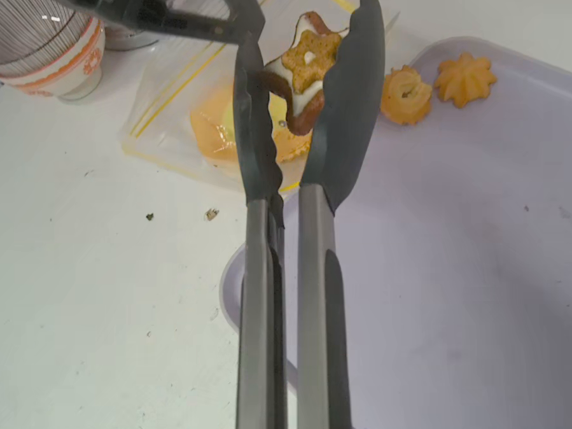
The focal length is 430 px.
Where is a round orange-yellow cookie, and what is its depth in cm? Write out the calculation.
Position in the image: (405, 91)
Opposite edges: (403, 124), (411, 68)
Size in pixels = sqrt((411 - 403)^2 + (124 - 68)^2) = 57 px
Real size: about 4.1 cm
Distance from the camera = focal length * real size / size in pixels = 430 * 4.1 / 57 = 30.9 cm
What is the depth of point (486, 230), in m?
0.27
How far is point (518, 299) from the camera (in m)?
0.25
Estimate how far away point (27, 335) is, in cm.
32.1
